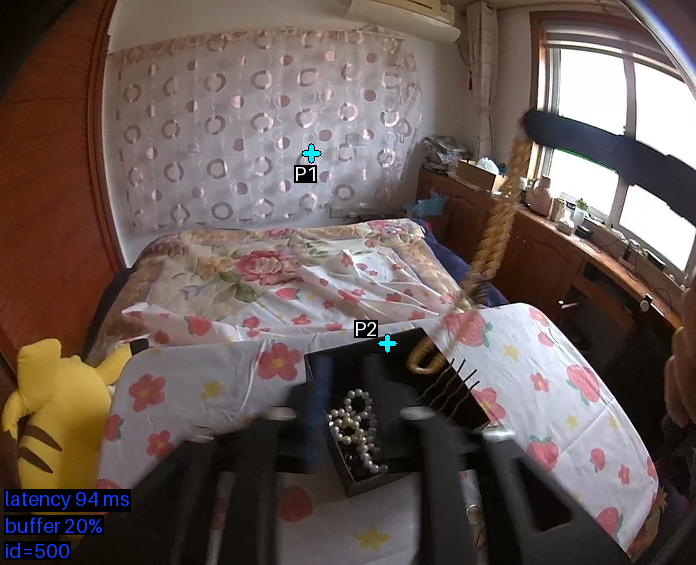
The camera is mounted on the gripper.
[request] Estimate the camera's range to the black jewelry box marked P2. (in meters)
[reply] 0.263
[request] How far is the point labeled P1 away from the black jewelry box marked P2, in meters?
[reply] 1.811
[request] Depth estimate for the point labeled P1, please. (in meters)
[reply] 1.701
